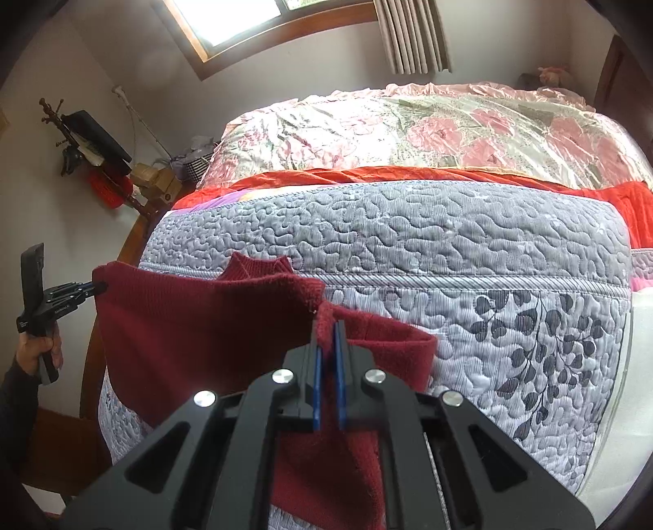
more remote of the point at <412, 358> and the point at <251, 226>	the point at <251, 226>
real distance the point at <251, 226> to the point at <282, 258>	121 millimetres
distance camera to the point at <501, 413>	177 millimetres
more distant of the point at <282, 258> / the point at <425, 347>	the point at <282, 258>
lens-to-point at <256, 244> distance	387 millimetres
the point at <272, 84> distance from lens	1424 millimetres
